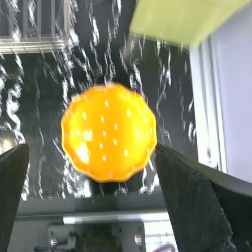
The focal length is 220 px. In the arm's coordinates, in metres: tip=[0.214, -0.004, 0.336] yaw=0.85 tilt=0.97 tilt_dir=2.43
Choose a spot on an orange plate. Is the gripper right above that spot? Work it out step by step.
Orange plate: pixel (109, 132)
Going straight down, the gripper lands at: (94, 143)
Offset right in the image ≈ 0.033 m
Offset up in the image ≈ 0.022 m
Image right, in the arm's axes = (cos(yaw), sin(yaw)) = (cos(0.85), sin(0.85)) = (0.660, 0.751)
Image up, in the arm's axes = (-sin(yaw), cos(yaw)) = (-0.751, 0.660)
Move = offset right · image right + offset up · image up = 0.033 · (0.660, 0.751) + 0.022 · (-0.751, 0.660) = (0.005, 0.039) m
Goal = tip + move = (0.214, -0.004) + (0.005, 0.039) = (0.219, 0.035) m
Distance to move = √(0.005² + 0.039²) = 0.039 m
Lined up (within 0.02 m)? 0.039 ≥ 0.02, so no
